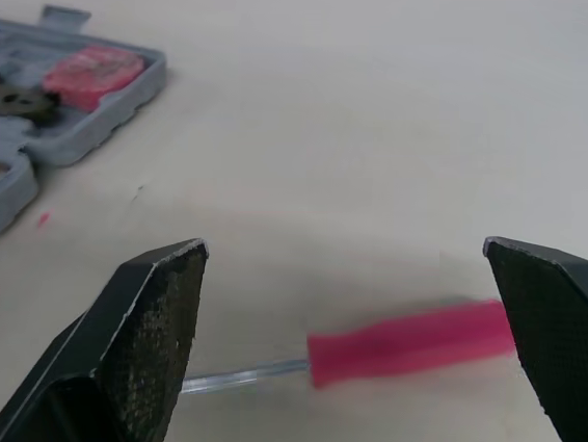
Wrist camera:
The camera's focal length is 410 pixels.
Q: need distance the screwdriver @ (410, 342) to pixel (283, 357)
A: 0.047 meters.
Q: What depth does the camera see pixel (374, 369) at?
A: 0.141 meters.
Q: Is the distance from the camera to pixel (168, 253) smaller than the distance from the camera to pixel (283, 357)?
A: Yes.
